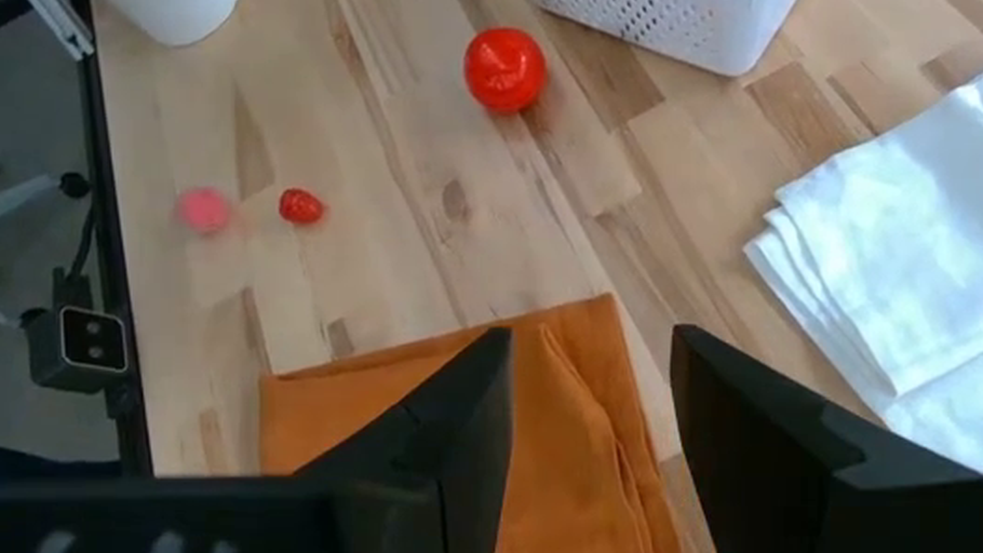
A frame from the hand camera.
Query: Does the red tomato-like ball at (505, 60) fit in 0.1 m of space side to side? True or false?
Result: True.
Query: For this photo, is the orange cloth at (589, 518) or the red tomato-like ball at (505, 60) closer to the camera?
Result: The orange cloth.
